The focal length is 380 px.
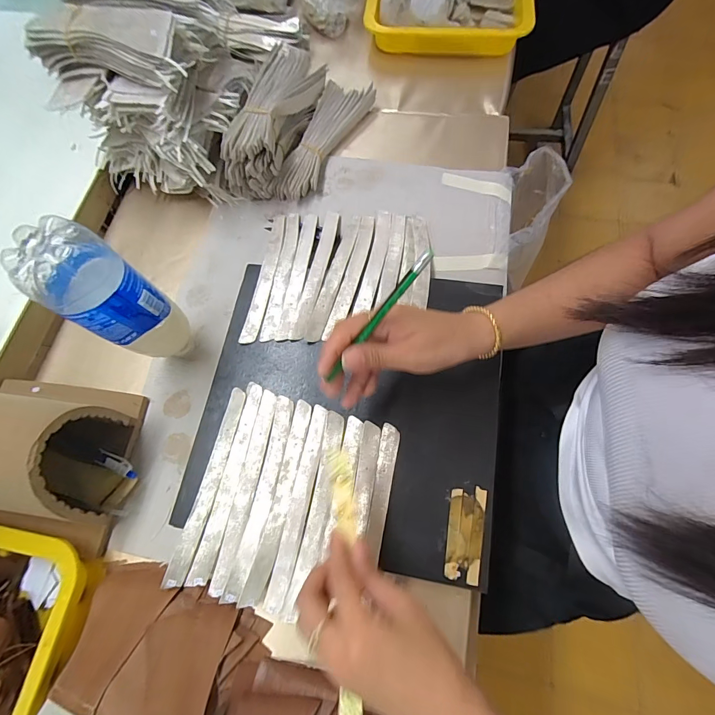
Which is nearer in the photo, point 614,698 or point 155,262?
point 155,262

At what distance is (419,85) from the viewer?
1.875 ft

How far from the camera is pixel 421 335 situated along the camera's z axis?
0.29 metres

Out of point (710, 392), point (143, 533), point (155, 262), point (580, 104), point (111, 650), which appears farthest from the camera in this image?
point (580, 104)

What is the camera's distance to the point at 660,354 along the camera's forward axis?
220mm

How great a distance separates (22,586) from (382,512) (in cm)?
37.0

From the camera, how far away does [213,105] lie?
1.462 feet

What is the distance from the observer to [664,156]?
136.2 cm

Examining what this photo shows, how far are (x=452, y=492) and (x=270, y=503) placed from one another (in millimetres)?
175

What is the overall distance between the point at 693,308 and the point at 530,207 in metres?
0.50

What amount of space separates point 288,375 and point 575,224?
4.437 feet

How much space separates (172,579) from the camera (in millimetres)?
352

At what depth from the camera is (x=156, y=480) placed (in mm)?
403

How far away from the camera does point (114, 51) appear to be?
1.239 ft

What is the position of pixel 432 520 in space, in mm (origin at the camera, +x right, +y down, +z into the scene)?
(71, 153, 351)

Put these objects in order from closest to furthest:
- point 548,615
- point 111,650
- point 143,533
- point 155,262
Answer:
point 111,650 → point 143,533 → point 548,615 → point 155,262

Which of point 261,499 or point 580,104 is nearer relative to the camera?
point 261,499

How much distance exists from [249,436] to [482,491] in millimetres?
237

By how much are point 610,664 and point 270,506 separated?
1100 mm

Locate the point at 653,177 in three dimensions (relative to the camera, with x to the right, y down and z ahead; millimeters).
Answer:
(1066, -647, 1350)

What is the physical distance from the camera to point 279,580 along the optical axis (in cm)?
34.8

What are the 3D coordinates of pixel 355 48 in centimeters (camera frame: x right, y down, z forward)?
(-0.3, -50.0, 60.8)
